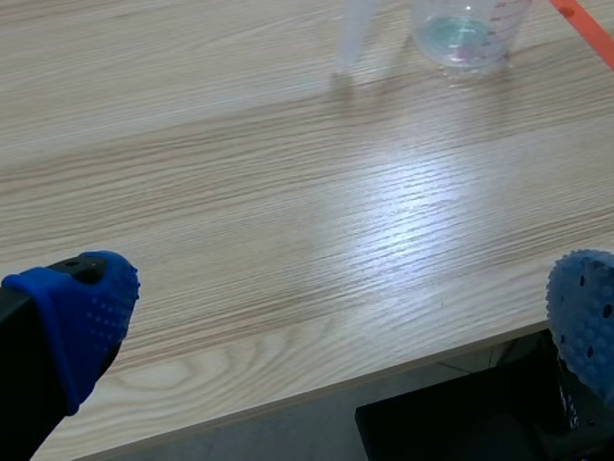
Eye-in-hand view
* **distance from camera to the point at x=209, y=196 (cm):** 32
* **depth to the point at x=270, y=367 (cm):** 26
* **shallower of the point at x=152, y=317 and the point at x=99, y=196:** point at x=152, y=317
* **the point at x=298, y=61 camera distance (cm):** 38
